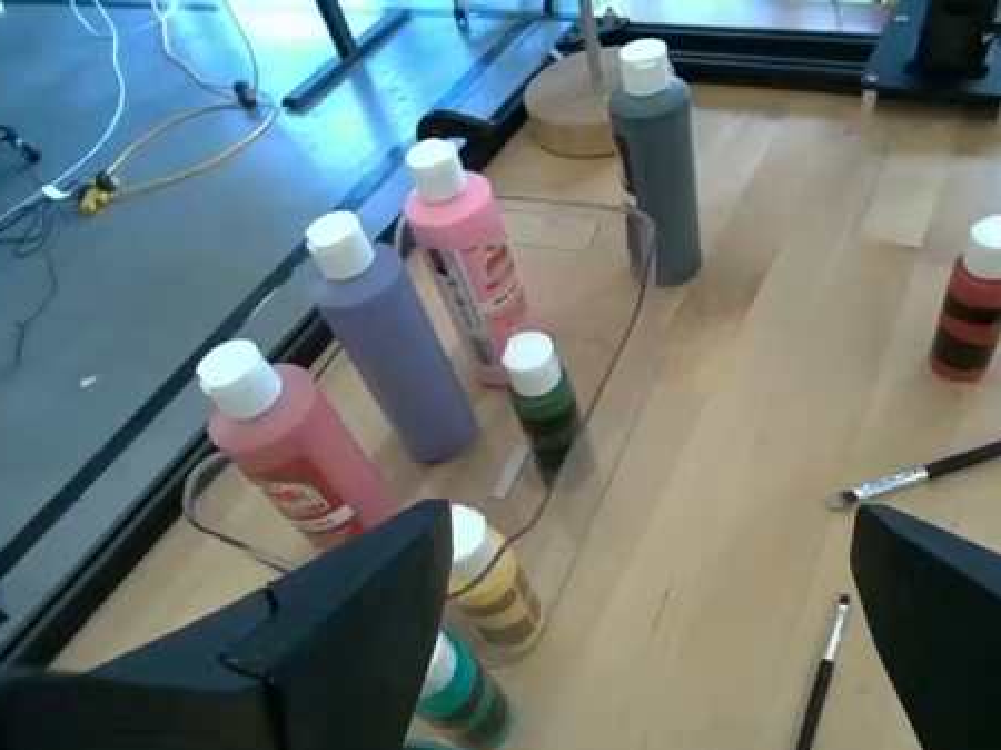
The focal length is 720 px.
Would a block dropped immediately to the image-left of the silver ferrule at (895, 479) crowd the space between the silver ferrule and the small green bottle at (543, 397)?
Yes
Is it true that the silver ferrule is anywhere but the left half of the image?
Yes
